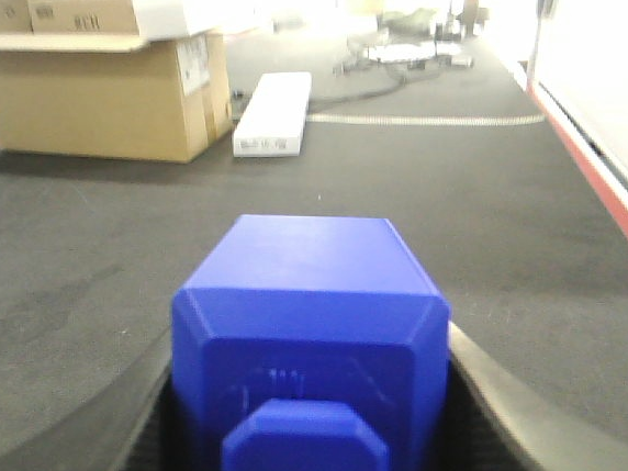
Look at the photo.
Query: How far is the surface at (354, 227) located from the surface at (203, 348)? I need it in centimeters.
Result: 7.8
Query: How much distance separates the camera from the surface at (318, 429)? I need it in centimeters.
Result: 7.8
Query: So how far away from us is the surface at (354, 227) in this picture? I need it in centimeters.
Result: 15.5
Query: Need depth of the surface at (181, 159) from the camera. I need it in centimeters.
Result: 110.3
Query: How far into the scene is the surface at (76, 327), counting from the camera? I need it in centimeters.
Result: 62.5
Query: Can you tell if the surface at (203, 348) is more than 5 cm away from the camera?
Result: Yes
